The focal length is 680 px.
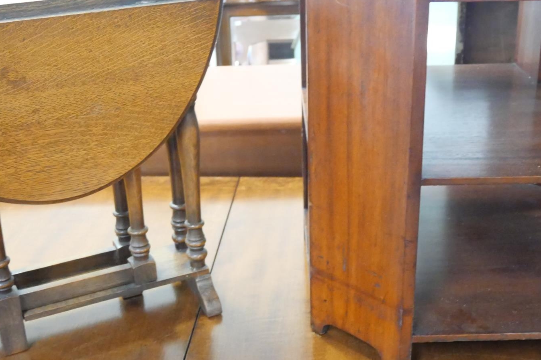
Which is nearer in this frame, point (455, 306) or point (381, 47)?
point (381, 47)

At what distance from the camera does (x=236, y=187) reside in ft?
4.87

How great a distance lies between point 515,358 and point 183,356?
0.45 m

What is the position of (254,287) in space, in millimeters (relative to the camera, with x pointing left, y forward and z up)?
(27, 1105, -175)

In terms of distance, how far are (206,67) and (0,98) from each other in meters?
0.25

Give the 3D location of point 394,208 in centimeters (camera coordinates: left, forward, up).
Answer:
(-15, 79, -3)

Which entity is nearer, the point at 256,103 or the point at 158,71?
the point at 158,71

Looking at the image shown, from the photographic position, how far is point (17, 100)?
2.54ft

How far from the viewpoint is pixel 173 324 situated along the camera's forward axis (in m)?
1.01

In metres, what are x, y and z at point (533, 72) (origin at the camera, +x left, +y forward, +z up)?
(-0.45, 1.14, 0.18)

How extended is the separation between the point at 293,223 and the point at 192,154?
406 mm

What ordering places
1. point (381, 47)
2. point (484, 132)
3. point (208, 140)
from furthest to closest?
point (208, 140) > point (484, 132) > point (381, 47)

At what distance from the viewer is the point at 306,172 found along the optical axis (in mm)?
1279

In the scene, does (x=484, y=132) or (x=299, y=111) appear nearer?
(x=484, y=132)

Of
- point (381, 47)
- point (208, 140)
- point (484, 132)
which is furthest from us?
point (208, 140)

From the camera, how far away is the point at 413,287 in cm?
82

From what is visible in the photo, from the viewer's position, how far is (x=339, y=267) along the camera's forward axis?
897mm

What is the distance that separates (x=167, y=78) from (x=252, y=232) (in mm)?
504

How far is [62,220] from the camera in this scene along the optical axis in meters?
1.34

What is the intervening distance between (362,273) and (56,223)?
703mm

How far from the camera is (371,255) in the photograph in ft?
2.78

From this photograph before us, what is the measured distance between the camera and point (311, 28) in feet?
2.60

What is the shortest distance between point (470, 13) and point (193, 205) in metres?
0.98
